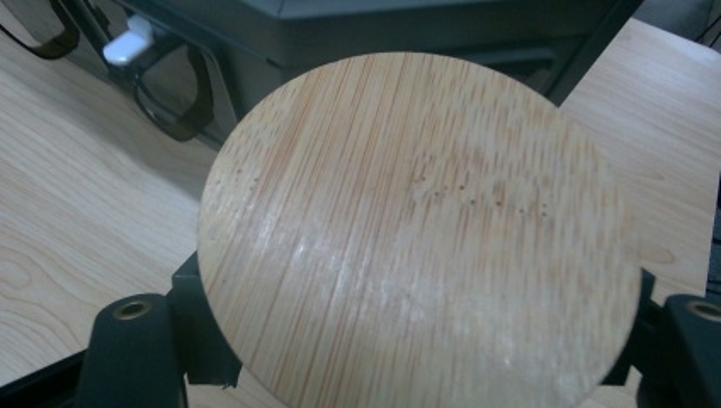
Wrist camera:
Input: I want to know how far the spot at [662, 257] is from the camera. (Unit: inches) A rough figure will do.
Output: 9 in
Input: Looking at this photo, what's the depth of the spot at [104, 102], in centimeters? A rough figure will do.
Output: 26 cm
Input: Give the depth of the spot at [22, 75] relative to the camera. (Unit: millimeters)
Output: 264 mm
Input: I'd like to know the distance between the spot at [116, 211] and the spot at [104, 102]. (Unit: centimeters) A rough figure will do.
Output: 9 cm
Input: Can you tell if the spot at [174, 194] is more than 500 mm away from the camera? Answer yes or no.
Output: no
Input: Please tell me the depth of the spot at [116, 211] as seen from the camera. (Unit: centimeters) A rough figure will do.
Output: 22 cm
